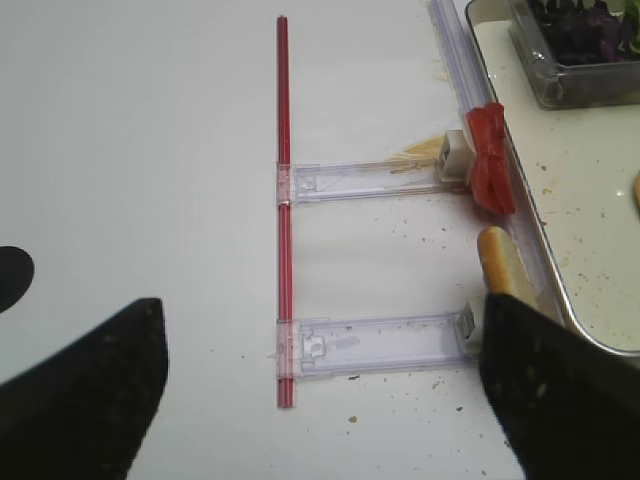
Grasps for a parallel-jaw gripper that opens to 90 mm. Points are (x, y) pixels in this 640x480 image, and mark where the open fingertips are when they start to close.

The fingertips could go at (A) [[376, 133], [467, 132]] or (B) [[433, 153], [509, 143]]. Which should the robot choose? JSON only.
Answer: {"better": "B", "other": "finger_hits_object"}

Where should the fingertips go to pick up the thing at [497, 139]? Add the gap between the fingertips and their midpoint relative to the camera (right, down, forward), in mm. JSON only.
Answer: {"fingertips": [[434, 167], [517, 160]], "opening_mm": 62, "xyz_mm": [116, -39, 370]}

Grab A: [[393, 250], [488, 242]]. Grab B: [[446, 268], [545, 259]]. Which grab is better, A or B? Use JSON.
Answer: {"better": "B", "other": "finger_hits_object"}

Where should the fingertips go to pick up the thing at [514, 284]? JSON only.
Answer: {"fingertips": [[456, 277], [545, 274]]}

